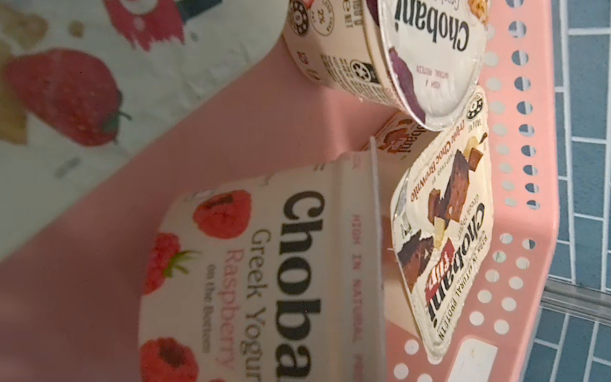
Estimate the distance between the camera and pixel (390, 38).
14.3 centimetres
Order pixel (544, 80) and pixel (379, 261) by distance to the camera: which is closest?
pixel (379, 261)
Camera distance of pixel (518, 79)?
22.2 centimetres
Could you estimate how far pixel (45, 128) is from the camera?
8.5 centimetres
What's the distance from my viewpoint to pixel (445, 192)?
21.0 centimetres
What's the depth of pixel (138, 17) in this frame?
9.3 centimetres
Measure how far pixel (544, 80) and pixel (45, 128) are from each other.
22.2 centimetres
